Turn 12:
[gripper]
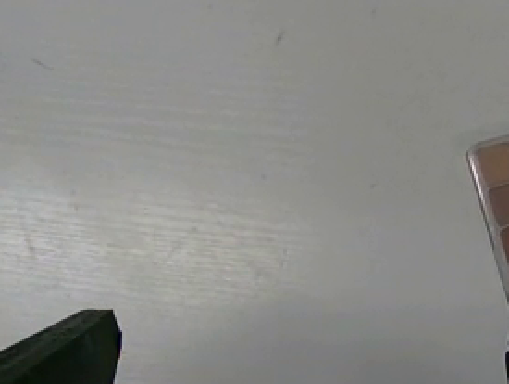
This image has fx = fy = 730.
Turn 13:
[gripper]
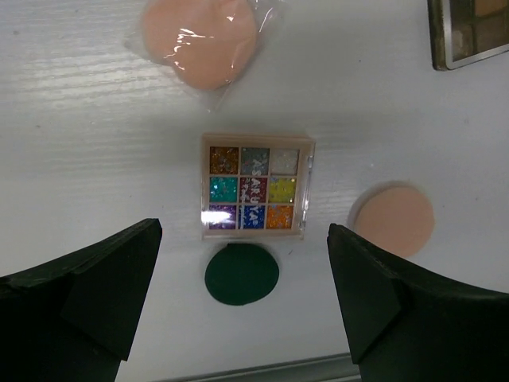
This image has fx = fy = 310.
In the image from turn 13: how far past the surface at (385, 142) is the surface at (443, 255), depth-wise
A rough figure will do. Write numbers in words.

Forty millimetres

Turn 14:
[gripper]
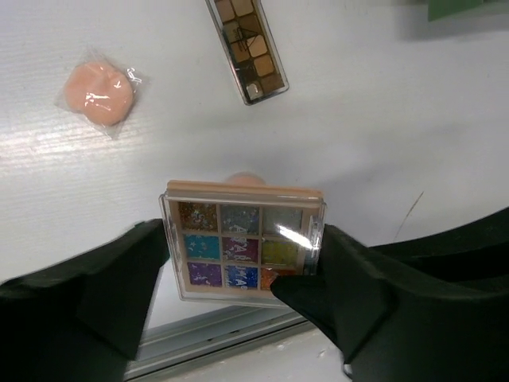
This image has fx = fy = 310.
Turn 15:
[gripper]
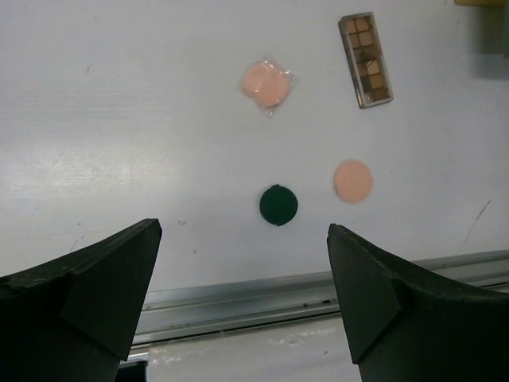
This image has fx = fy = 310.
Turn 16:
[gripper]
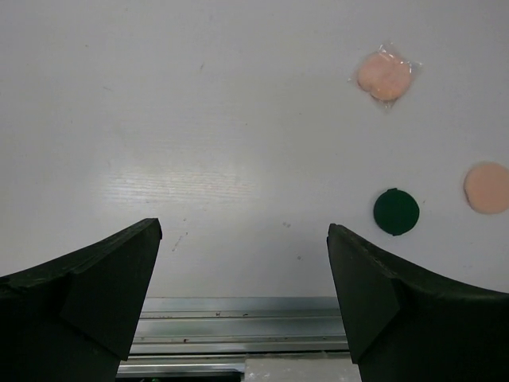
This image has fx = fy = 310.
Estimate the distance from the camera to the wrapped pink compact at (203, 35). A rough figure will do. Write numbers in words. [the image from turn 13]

One hundred sixty-two millimetres

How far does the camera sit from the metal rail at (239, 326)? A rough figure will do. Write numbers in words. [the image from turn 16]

Three hundred sixty-three millimetres

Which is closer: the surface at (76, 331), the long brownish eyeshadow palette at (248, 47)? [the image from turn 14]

The surface at (76, 331)

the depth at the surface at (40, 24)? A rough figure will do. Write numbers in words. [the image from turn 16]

Three hundred seventy-one millimetres

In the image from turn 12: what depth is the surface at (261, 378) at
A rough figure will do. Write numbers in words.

Three hundred forty-eight millimetres

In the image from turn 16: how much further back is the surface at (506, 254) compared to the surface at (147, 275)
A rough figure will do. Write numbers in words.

Two hundred twenty-seven millimetres

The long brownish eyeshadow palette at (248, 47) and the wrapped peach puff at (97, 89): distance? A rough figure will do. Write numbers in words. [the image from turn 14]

One hundred fifty-six millimetres

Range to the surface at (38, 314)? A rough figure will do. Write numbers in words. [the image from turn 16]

Sixty-seven millimetres

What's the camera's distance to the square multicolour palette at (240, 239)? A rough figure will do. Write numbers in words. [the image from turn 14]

One hundred forty-four millimetres

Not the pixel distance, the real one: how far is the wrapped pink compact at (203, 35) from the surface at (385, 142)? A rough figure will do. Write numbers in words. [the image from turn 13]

One hundred thirty-two millimetres

